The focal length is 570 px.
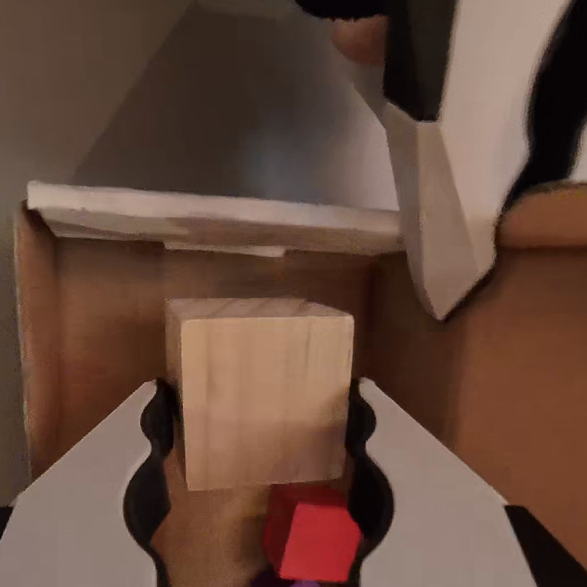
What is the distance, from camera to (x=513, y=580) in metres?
0.07

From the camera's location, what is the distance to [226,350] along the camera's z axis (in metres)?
0.12

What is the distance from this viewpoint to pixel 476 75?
0.11 metres

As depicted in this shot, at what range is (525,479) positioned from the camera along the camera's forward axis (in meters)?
0.15

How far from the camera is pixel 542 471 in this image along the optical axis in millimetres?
144

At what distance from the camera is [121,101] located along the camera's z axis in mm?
178
